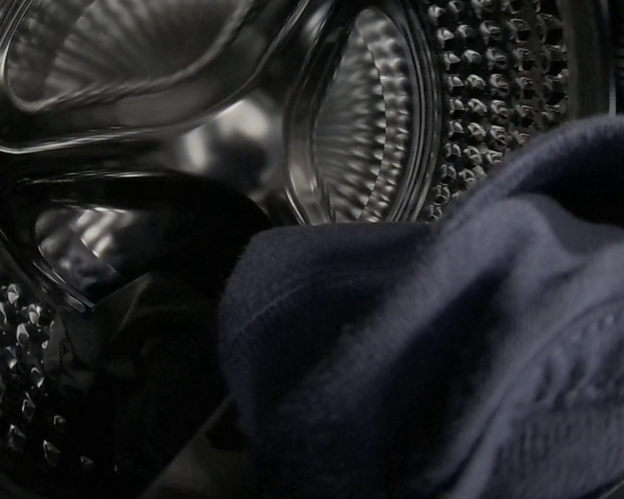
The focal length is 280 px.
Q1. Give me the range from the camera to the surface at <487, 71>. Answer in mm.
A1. 210 millimeters

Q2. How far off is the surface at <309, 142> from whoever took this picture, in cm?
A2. 23.7 centimeters

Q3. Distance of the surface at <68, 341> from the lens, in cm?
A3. 18.0 centimeters

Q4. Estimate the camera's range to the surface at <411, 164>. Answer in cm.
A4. 34.0 centimeters

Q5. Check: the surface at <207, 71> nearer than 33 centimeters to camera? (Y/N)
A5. Y

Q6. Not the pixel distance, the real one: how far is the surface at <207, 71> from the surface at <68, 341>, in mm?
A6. 251 millimeters

